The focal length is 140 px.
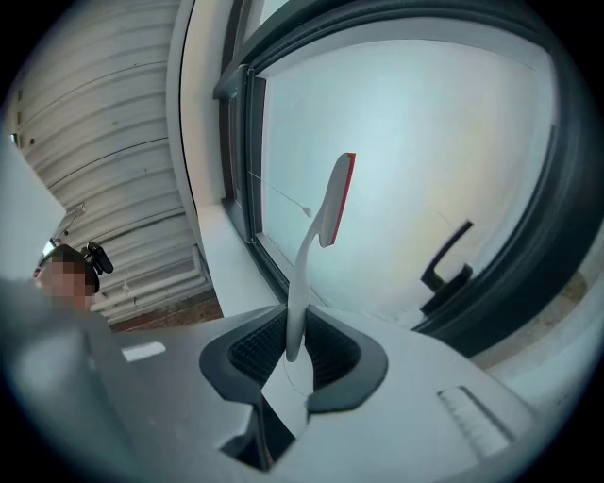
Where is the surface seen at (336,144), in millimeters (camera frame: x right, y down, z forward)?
(82, -204, 280)

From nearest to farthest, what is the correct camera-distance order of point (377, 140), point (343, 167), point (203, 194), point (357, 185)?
point (343, 167), point (377, 140), point (357, 185), point (203, 194)

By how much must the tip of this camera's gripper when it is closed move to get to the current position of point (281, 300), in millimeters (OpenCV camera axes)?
(-70, 222, 468)

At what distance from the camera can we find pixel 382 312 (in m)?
0.290

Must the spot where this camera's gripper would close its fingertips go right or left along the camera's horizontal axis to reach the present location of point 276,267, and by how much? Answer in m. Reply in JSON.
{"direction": "left", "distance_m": 0.097}

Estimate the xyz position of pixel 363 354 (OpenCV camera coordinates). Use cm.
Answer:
(2.9, 5.3, 5.0)

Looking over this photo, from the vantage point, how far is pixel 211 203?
109.9 centimetres

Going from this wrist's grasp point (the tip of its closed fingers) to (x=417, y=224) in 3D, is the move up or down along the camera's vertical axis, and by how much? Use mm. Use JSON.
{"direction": "up", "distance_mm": 72}

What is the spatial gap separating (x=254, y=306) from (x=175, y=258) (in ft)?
4.645

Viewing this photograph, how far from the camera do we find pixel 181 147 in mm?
743

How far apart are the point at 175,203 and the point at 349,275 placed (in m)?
1.517

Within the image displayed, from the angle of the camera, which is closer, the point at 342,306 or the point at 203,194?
the point at 342,306

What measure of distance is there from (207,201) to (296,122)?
106.0 centimetres

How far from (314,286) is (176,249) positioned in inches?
62.49

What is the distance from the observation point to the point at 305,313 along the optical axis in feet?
0.321

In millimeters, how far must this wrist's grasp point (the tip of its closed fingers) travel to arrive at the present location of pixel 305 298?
15

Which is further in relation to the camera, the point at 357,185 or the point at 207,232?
the point at 207,232

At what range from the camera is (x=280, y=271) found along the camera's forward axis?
624 mm

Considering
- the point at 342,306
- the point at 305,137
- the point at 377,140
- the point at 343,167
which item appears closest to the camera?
the point at 343,167

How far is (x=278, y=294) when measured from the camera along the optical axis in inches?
23.14

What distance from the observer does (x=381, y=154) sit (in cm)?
21.2

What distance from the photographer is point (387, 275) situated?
26.4cm

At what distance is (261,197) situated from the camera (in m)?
0.671

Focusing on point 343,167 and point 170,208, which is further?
point 170,208

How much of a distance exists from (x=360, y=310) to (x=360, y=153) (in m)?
0.392

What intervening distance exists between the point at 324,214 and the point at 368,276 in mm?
264

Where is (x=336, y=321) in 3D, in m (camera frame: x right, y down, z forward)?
(0.023, 0.053, 0.079)
